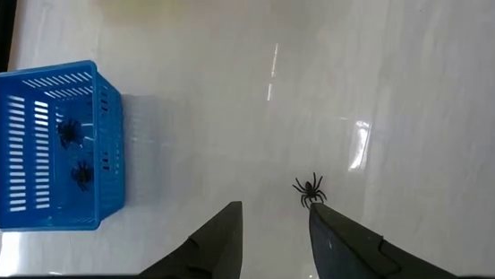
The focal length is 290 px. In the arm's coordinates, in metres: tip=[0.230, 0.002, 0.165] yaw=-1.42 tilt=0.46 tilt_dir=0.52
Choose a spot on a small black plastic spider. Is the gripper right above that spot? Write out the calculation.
Small black plastic spider: pixel (311, 191)
Spot straight below the gripper: (293, 199)
Offset right in the picture ≈ 0.017 m
Offset up in the picture ≈ 0.007 m
Picture right, in the arm's axes = (cos(yaw), sin(yaw)) = (cos(-1.42), sin(-1.42)) = (0.150, -0.989)
Picture up, in the arm's axes = (-sin(yaw), cos(yaw)) = (0.989, 0.150)
Move = offset right × picture right + offset up × picture up = 0.017 × (0.150, -0.989) + 0.007 × (0.989, 0.150) = (0.009, -0.016) m
Target = tip + move = (0.230, 0.002) + (0.009, -0.016) = (0.239, -0.014) m
Distance to move = √(0.009² + (-0.016)²) = 0.018 m
Lined up (within 0.02 m)? 0.018 < 0.02, so yes
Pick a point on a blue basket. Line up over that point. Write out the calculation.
Blue basket: pixel (57, 108)
Spot straight below the gripper: (293, 199)
Offset right in the picture ≈ -0.263 m
Offset up in the picture ≈ 0.101 m
Picture right, in the arm's axes = (cos(yaw), sin(yaw)) = (cos(-1.42), sin(-1.42)) = (0.150, -0.989)
Picture up, in the arm's axes = (-sin(yaw), cos(yaw)) = (0.989, 0.150)
Move = offset right × picture right + offset up × picture up = -0.263 × (0.150, -0.989) + 0.101 × (0.989, 0.150) = (0.060, 0.275) m
Target = tip + move = (0.230, 0.002) + (0.060, 0.275) = (0.290, 0.277) m
Distance to move = √(0.060² + 0.275²) = 0.281 m
Lined up before the move (within 0.02 m)? 0.281 ≥ 0.02, so no
